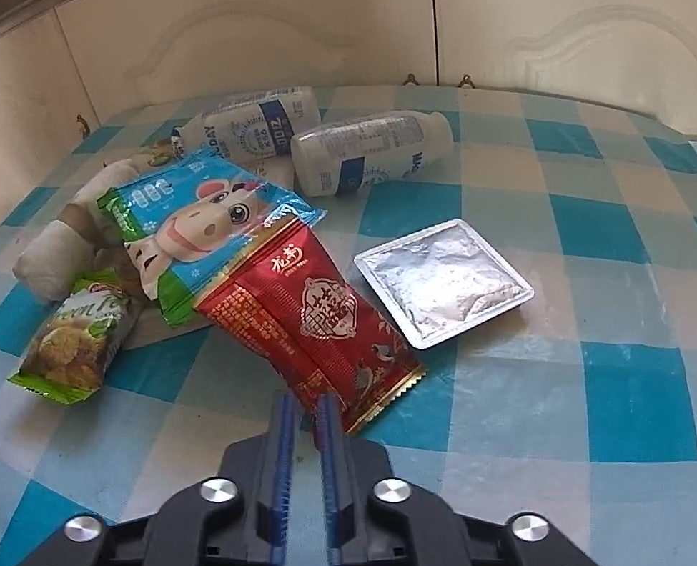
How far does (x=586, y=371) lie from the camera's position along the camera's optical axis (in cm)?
16.3

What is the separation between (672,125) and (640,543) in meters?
0.421

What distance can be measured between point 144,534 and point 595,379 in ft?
0.556

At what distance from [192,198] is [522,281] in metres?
0.158

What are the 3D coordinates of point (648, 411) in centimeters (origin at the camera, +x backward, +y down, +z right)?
(-14.5, 5.1, 12.5)

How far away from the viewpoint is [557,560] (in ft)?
0.188

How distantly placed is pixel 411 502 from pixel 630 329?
157 mm

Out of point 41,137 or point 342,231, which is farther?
point 41,137

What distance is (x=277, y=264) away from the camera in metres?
0.152

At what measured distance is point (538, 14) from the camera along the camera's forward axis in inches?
12.29

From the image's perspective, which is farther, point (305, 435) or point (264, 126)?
point (264, 126)

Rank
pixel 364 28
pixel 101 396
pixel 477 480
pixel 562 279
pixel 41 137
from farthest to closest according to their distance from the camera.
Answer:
pixel 41 137, pixel 364 28, pixel 562 279, pixel 101 396, pixel 477 480

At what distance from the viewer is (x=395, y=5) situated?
0.333m

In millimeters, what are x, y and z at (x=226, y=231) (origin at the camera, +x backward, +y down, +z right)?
(-173, -21, -49)

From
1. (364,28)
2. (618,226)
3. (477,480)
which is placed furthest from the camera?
(364,28)

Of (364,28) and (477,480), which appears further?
(364,28)

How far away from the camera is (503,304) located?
0.598ft

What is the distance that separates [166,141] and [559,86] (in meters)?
0.359

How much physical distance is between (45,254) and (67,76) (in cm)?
36.7

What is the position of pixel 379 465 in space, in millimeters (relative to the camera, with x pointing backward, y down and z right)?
(-91, 40, 7)

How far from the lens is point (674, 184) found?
0.833 feet

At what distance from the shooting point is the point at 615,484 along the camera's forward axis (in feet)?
0.420

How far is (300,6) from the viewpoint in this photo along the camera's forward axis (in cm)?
34.4
